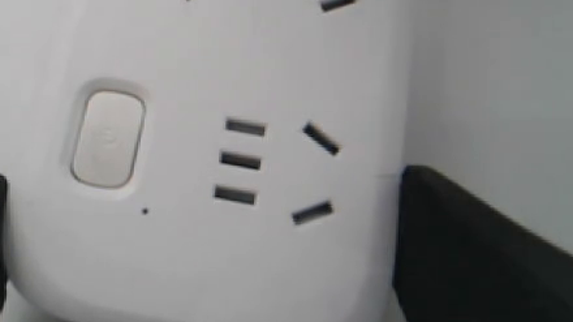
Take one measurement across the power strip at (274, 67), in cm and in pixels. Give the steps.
Actual span ≈ 6.6 cm
Edge pixels: (56, 46), (406, 80)
Span in pixels = √((406 − 56)² + (80 − 46)²) = 352 px
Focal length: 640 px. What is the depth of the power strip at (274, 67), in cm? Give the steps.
Depth = focal length × actual span / span in pixels = 640 × 6.6 / 352 = 12.0 cm
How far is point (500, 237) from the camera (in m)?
0.09
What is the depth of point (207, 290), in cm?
10.8
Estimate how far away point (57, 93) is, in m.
0.12
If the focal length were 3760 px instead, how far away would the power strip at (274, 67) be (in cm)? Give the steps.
Depth = focal length × actual span / span in pixels = 3760 × 6.6 / 352 = 70.5 cm
